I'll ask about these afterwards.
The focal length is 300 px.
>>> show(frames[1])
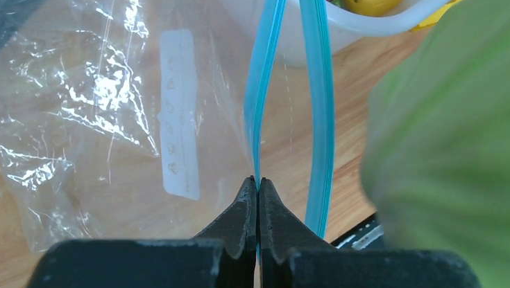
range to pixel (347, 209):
13.6 in.
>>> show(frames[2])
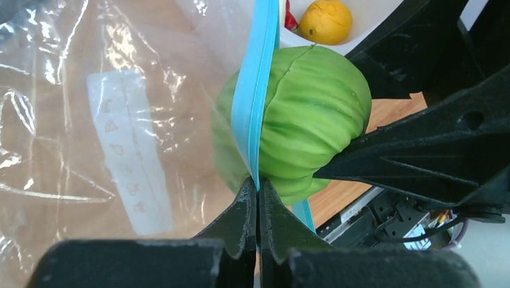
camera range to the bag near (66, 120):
11.9 in.
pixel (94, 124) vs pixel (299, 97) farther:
Pixel (94, 124).
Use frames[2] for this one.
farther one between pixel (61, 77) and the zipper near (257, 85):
Pixel (61, 77).
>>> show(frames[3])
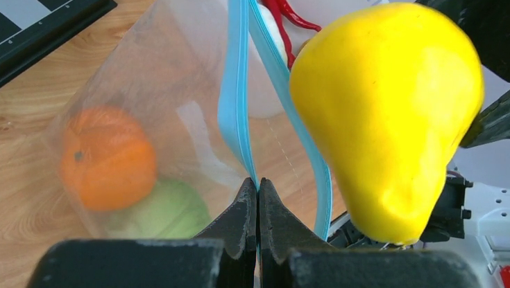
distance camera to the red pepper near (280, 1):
20.5 in.
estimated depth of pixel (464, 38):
3.9 in.
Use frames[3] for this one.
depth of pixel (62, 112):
13.1 in.
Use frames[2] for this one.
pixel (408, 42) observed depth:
6.4 in.
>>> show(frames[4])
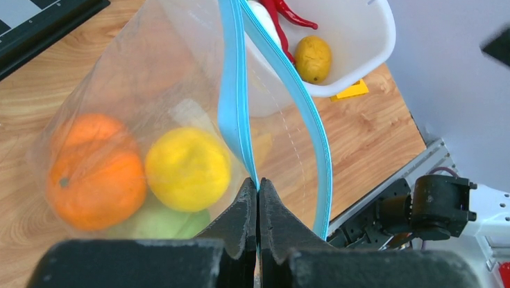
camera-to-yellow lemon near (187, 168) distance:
9.6 in.
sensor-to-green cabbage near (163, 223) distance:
10.0 in.
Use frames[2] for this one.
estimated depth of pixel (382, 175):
6.1 in.
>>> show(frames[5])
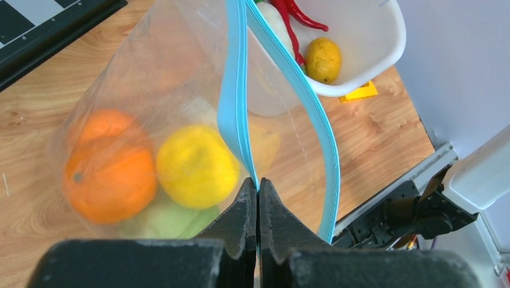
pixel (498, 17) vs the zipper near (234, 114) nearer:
The zipper near (234, 114).
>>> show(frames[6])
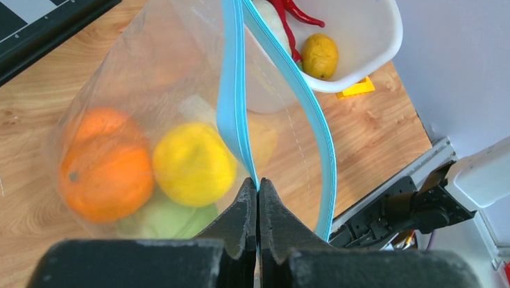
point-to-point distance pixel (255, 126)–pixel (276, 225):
14.2 in.
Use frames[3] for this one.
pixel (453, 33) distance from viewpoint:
3.8 in.
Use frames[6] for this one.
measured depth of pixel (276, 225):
3.5 in.
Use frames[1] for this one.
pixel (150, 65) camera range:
12.0 in.
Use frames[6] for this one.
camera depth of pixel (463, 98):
25.7 in.
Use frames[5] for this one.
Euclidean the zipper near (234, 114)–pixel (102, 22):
13.3 in.
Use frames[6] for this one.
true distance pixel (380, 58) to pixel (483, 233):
21.8 in.
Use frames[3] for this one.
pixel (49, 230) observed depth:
11.7 in.
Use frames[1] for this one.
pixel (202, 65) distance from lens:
12.5 in.
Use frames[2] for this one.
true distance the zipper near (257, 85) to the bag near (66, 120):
10.0 in.
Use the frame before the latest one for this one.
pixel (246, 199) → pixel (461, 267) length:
3.3 in.
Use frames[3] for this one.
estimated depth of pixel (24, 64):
12.7 in.
